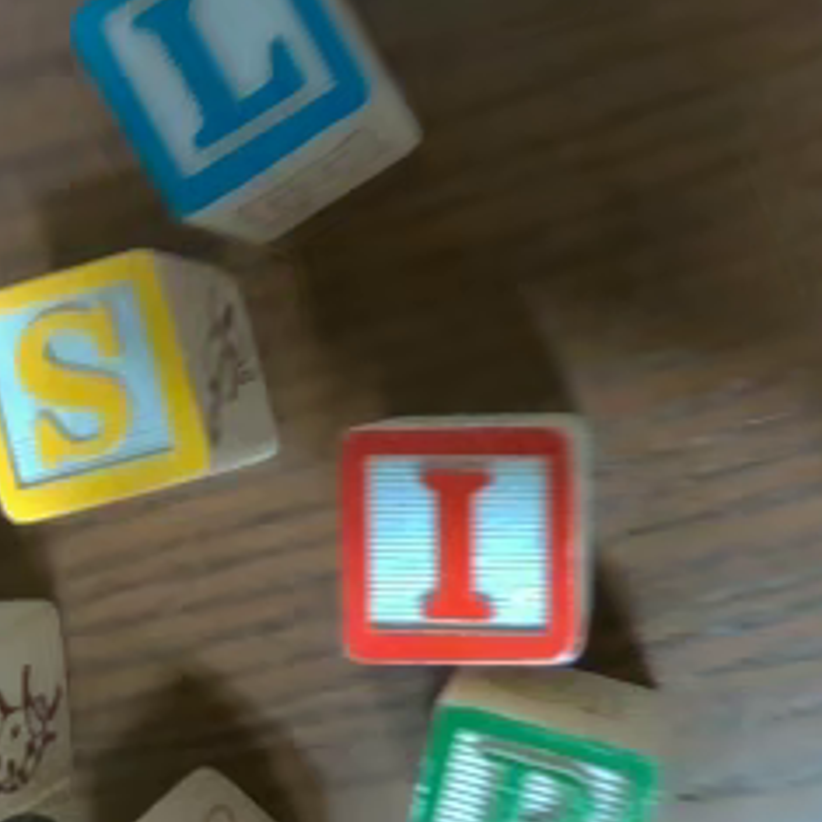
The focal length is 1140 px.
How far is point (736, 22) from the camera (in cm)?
16.3
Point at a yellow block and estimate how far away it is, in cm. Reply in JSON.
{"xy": [71, 348], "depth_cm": 14.6}
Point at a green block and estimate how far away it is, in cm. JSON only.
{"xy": [529, 816], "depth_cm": 14.7}
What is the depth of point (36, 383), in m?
0.15
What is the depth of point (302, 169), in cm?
14.9
